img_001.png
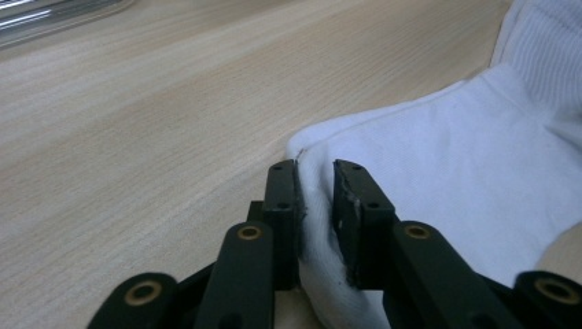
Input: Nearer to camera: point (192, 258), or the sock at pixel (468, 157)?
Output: Point (192, 258)
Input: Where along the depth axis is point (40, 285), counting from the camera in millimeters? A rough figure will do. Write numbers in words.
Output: Seventy-nine millimetres
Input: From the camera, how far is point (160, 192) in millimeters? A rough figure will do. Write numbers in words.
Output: Ninety-nine millimetres
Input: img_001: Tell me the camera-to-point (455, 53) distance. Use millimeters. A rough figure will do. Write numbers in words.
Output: One hundred seventy-eight millimetres
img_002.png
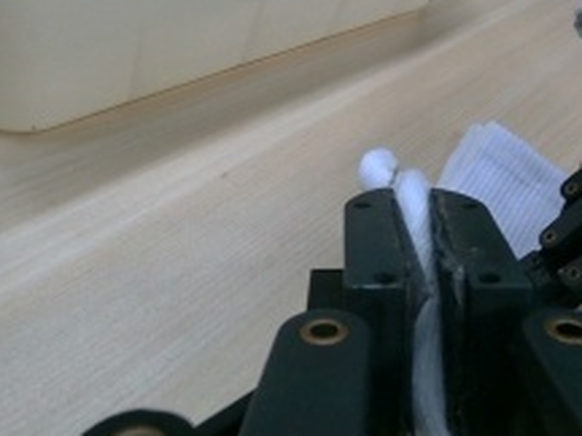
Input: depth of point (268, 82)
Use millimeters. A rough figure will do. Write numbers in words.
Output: Two hundred eighty-five millimetres
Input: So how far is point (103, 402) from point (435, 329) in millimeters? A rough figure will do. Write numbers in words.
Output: One hundred twenty-six millimetres
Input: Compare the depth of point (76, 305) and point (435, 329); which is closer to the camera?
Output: Point (435, 329)
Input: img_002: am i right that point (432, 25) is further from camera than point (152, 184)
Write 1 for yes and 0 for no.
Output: 1
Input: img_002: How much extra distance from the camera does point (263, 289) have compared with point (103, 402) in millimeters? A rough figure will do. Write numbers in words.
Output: Thirty-eight millimetres
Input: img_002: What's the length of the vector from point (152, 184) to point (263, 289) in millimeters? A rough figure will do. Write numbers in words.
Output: Fifty-nine millimetres
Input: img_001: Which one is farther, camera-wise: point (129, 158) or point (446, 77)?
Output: Point (446, 77)
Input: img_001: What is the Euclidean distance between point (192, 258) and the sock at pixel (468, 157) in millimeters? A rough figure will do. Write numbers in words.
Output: One hundred sixteen millimetres
